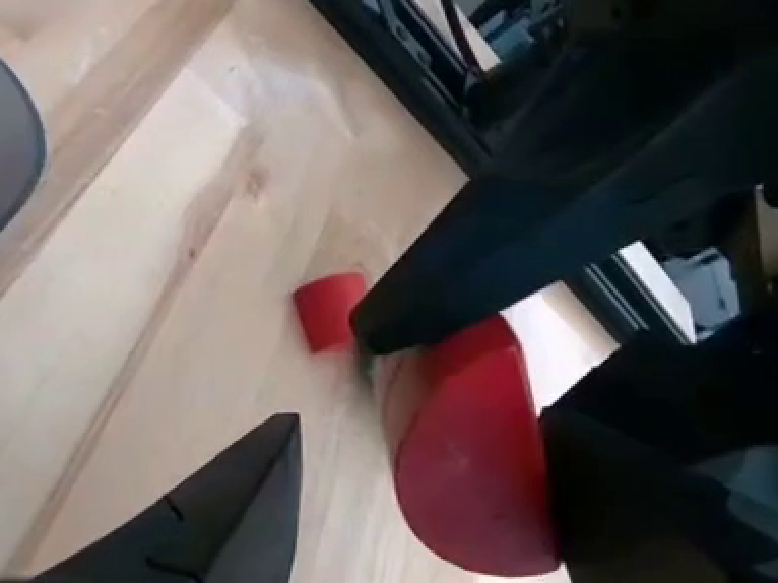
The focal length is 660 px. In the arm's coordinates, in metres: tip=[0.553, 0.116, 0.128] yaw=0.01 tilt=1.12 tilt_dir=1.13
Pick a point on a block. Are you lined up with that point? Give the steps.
Block: pixel (470, 451)
Going straight down, the gripper lands at: (86, 568)
Error right in the picture: about -0.002 m
Error up in the picture: about -0.007 m, after correcting for the viewing angle (in raw pixels, the point is above the landing spot)
Picture right, in the arm's axes = (cos(yaw), sin(yaw)) = (cos(0.01), sin(0.01)) = (1.000, 0.010)
Picture up, in the arm's axes = (-sin(yaw), cos(yaw)) = (-0.010, 1.000)
Move = error right * picture right + error up * picture up = -0.002 * (1.000, 0.010) + (-0.007) * (-0.010, 1.000) = (-0.002, -0.007) m
Goal = tip + move = (0.553, 0.116) + (-0.002, -0.007) = (0.551, 0.109) m
Distance to move = sqrt((-0.002)^2 + (-0.007)^2) = 0.007 m
Lined up (within 0.02 m)? 0.007 < 0.02, so yes
